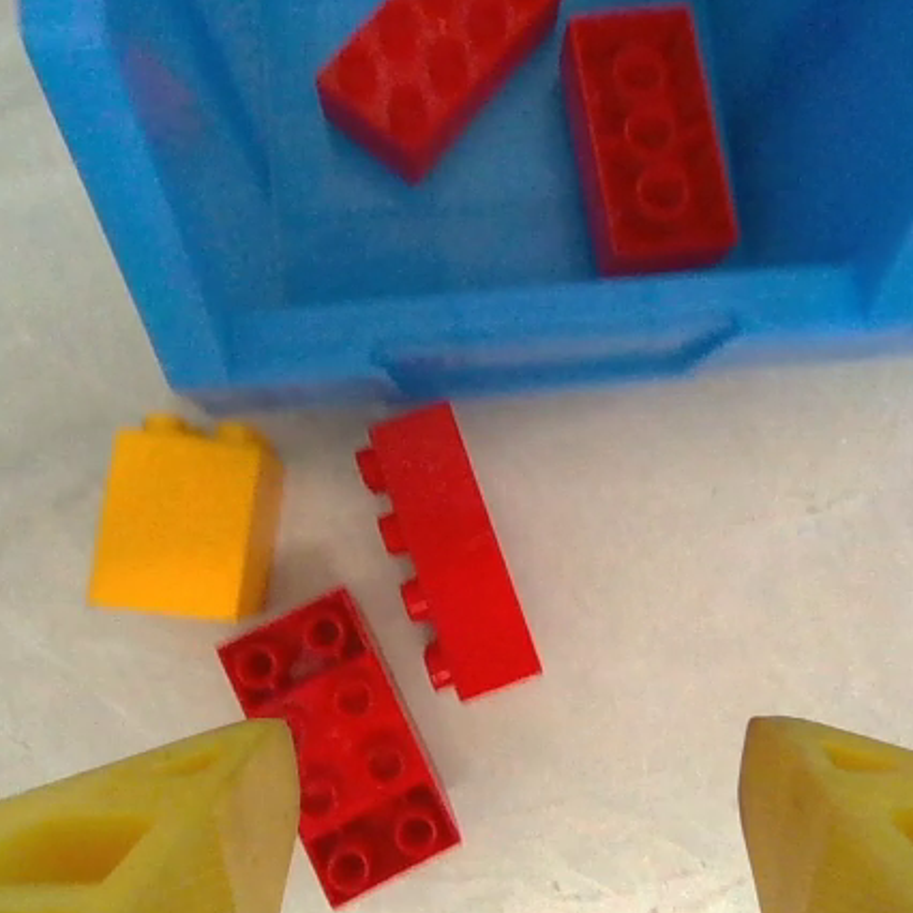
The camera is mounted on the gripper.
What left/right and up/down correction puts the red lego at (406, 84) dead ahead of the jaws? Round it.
Left 3 centimeters, up 6 centimeters.
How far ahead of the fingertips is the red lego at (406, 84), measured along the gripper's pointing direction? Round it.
Around 16 centimeters.
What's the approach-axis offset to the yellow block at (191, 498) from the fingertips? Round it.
Around 9 centimeters.
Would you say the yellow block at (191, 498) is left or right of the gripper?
Left.
